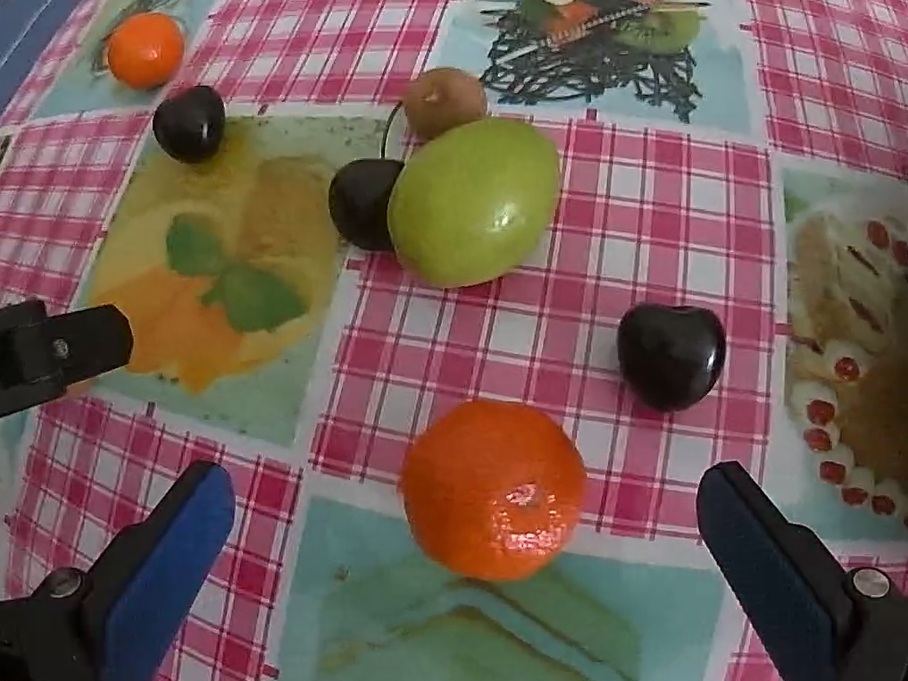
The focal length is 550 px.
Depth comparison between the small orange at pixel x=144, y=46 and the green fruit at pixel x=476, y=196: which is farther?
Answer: small orange
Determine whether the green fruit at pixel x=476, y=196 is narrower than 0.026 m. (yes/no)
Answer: No
